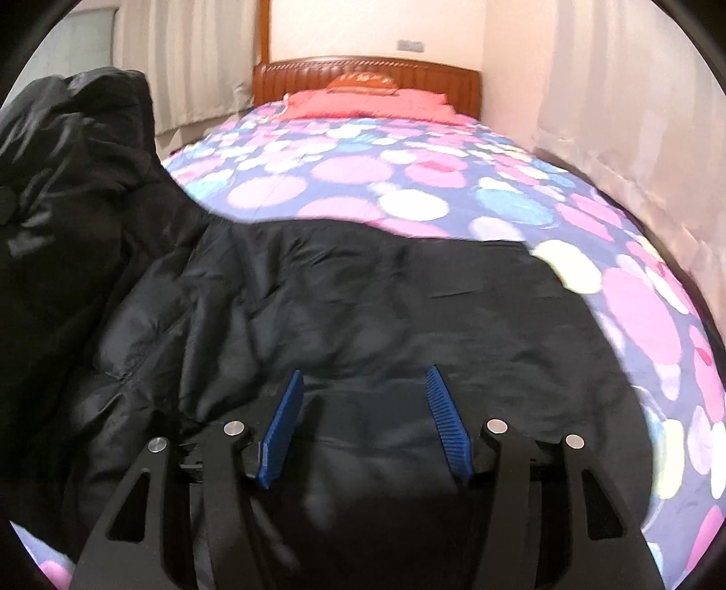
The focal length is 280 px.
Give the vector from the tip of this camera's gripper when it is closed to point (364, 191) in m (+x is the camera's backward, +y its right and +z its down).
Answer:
(-0.282, -0.004, -0.214)

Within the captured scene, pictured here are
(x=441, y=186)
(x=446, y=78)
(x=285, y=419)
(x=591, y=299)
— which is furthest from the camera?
(x=446, y=78)

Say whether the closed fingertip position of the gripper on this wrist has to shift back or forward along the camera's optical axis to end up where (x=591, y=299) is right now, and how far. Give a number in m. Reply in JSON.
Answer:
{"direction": "forward", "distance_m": 0.116}

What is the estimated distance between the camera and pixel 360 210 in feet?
1.186

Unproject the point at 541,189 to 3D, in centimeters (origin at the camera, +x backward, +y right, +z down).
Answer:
(-49.4, 39.0, -25.6)

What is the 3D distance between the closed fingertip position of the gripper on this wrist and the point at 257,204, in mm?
355

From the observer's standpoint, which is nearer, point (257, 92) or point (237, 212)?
point (237, 212)

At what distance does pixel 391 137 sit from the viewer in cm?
71.4

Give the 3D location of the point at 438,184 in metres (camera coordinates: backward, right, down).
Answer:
(-0.444, 0.126, -0.209)

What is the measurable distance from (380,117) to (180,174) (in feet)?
3.094

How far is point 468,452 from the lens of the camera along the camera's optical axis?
0.062 metres

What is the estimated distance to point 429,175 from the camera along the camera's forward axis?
0.476 metres

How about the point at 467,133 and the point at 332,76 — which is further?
the point at 332,76

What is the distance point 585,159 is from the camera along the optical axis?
0.555 meters

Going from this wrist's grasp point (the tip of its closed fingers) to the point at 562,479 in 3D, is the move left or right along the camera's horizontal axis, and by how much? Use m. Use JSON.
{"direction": "right", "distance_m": 0.047}

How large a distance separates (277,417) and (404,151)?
0.651 meters

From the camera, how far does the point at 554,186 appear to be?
0.538 metres

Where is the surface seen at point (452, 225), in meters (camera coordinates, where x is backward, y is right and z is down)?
(-0.343, 0.112, -0.103)

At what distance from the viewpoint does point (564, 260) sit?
0.296 meters

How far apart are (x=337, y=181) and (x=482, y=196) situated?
0.247 metres

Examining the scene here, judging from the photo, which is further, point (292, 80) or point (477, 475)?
point (292, 80)

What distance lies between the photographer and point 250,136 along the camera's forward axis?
0.819m

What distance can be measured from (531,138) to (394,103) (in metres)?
0.659

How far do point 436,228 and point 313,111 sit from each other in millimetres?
1184

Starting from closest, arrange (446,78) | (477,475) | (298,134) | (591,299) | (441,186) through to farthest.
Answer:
(477,475) → (591,299) → (441,186) → (298,134) → (446,78)

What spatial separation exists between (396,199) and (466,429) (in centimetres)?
37.9

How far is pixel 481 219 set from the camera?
0.358m
